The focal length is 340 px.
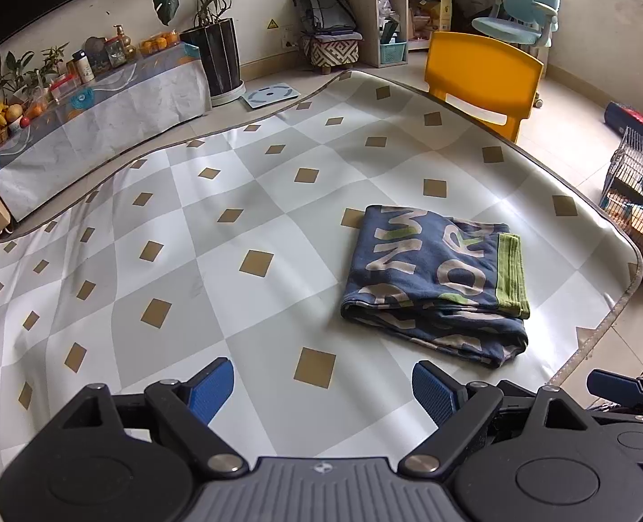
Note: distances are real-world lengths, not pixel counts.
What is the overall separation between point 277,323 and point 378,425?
184mm

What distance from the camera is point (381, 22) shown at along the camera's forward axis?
5.308 feet

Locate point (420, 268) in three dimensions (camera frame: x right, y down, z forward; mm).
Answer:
(130, 9, 426)

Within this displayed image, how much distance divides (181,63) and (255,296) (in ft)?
4.756

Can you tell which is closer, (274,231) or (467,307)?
(467,307)

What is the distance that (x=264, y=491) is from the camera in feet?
0.163

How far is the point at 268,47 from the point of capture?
1.777 meters

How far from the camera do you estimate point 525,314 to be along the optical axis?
382 mm

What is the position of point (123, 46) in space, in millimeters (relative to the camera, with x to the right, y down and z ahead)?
(-1018, -1140, 1246)

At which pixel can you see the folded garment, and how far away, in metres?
(436, 283), 0.419 metres

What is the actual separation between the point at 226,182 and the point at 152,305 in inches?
14.20

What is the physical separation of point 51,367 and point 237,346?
1.168 feet

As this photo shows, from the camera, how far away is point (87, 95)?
114.6cm

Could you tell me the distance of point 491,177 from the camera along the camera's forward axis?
0.579m

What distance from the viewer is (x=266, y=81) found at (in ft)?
5.882

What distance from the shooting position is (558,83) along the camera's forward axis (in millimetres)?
1789

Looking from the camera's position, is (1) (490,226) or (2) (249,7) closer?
(1) (490,226)

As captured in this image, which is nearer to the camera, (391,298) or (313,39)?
(391,298)
